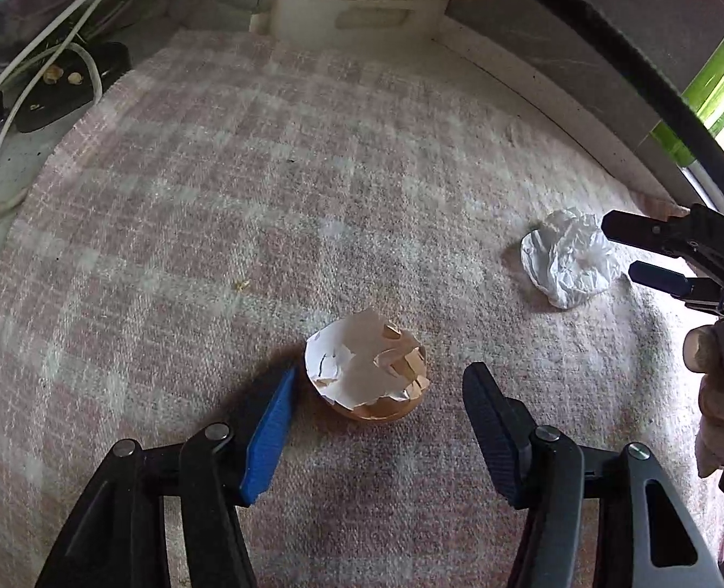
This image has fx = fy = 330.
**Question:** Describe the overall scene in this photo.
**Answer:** A checked cloth covers a surface, with a broken eggshell and a crumpled white piece of tissue or paper resting on it. Black gripper jaws reach in from the bottom, and another dark gripper shows at the right edge. Some pale cables lie in the upper left corner.

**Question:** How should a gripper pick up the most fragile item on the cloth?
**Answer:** Close the jaws slowly and with very light force, since the thin broken shell could easily crack further.

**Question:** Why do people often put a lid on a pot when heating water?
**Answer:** A lid traps heat and steam, so the water boils sooner and less energy is wasted.

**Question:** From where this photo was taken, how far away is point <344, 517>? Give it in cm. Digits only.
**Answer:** 10.2

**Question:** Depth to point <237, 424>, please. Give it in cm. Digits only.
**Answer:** 7.9

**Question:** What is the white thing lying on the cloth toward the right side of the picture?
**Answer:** A crumpled piece of tissue or paper

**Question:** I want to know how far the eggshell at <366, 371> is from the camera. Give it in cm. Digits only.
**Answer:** 11.0

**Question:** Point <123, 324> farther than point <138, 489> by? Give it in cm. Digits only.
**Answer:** 5.9

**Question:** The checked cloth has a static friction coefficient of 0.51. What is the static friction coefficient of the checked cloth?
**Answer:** 0.51

